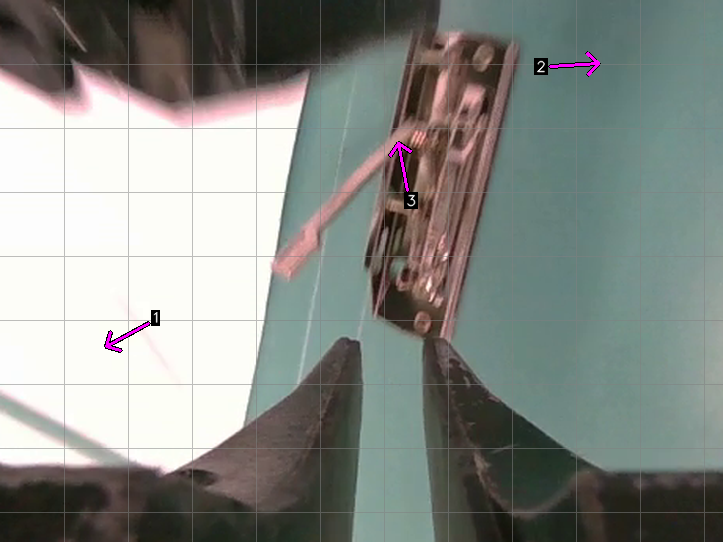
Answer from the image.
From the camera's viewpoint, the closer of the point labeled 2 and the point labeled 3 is the point labeled 2.
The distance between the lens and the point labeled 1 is 0.295 meters.
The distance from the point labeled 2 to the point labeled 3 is 0.067 meters.
